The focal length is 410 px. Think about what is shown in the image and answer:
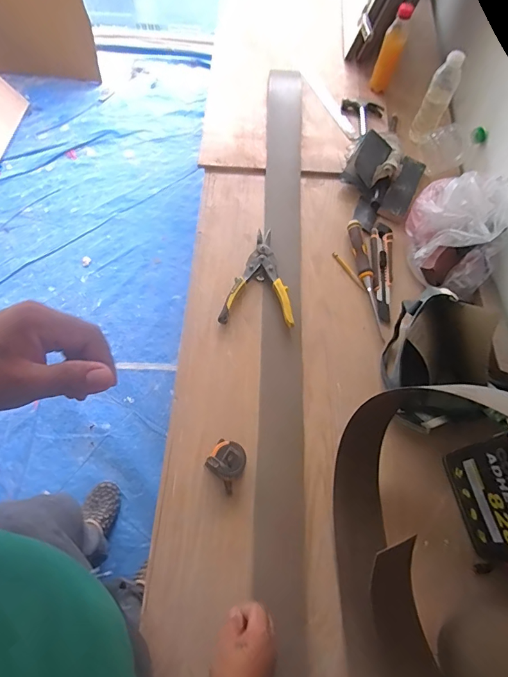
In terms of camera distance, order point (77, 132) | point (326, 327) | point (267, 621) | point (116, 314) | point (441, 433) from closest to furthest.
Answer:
point (267, 621) → point (441, 433) → point (326, 327) → point (116, 314) → point (77, 132)

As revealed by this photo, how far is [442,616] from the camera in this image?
608 mm

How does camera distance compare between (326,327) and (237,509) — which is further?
(326,327)

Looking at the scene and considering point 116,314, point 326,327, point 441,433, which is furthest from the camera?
point 116,314

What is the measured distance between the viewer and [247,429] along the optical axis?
70.9cm

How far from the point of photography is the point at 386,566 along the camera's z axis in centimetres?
63.8

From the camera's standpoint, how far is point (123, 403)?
4.489 feet

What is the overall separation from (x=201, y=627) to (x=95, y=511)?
0.726 meters

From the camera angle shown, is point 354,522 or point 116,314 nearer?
point 354,522

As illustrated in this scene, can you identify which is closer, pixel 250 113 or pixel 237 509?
pixel 237 509

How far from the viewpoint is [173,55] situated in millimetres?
2187

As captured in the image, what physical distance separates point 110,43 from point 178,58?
1.531ft

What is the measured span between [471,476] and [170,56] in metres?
2.390

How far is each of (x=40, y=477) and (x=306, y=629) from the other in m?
1.028

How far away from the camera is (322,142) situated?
104.5 centimetres

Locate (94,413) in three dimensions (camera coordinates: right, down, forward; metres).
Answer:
(-0.540, 0.256, 1.325)

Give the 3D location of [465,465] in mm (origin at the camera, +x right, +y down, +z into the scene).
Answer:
(332, 202, 648)

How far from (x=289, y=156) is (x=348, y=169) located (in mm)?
155

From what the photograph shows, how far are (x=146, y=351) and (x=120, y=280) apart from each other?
0.340 metres

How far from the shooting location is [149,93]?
210.9 centimetres

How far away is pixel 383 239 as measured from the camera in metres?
0.909

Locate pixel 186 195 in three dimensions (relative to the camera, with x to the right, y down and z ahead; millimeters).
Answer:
(-303, -634, 1833)

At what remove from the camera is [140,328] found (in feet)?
5.043
